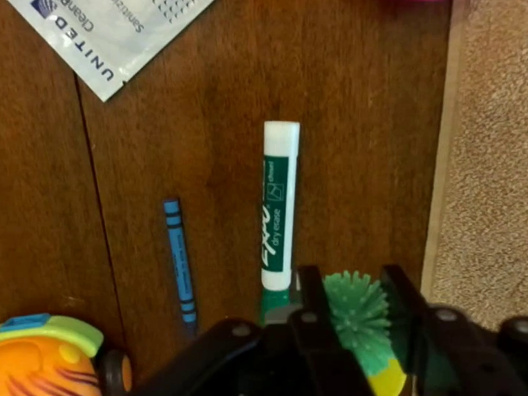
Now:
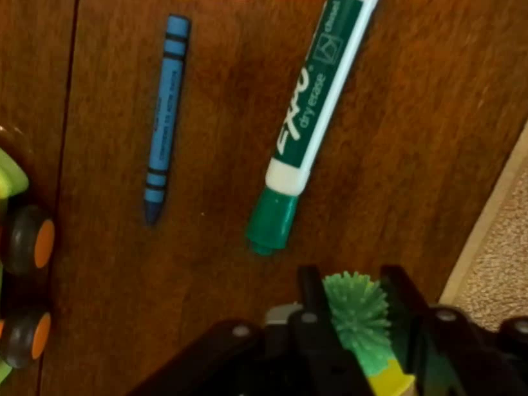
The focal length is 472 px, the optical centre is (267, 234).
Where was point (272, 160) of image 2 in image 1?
[262, 270]
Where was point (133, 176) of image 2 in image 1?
[171, 307]
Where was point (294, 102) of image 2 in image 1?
[264, 230]
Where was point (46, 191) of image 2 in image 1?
[115, 336]
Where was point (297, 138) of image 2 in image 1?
[274, 253]
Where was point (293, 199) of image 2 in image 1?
[285, 293]
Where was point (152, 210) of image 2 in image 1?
[191, 327]
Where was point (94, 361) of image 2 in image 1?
out of view
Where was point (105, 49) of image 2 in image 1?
[128, 233]
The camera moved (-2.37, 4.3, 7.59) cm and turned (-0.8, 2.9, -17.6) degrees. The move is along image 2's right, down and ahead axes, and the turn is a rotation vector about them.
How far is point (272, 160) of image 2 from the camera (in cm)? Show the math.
In image 1: (262, 270)
Lens distortion: small
With the camera's turn undone = (262, 270) rotated by (0.8, -2.9, 17.6) degrees = (229, 257)
Parallax in y = 257 − 160 = 97 px
Pixels from centre = 257 − 234 = 23 px
Depth = (focal length × move down − pixels from centre × move ahead) ÷ parallax = (472 × 4.3 − 23 × 7.59) ÷ 97 = (2029.6 − 174.57) ÷ 97 = 1855.03 ÷ 97 = 19.1 cm
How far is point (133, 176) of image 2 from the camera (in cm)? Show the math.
In image 1: (171, 307)
Lens distortion: small
With the camera's turn undone = (171, 307) rotated by (0.8, -2.9, 17.6) degrees = (130, 265)
Parallax in y = 265 − 176 = 89 px
Pixels from centre = 265 − 234 = 31 px
Depth = (focal length × move down − pixels from centre × move ahead) ÷ parallax = (472 × 4.3 − 31 × 7.59) ÷ 89 = (2029.6 − 235.29) ÷ 89 = 1794.31 ÷ 89 = 20.2 cm
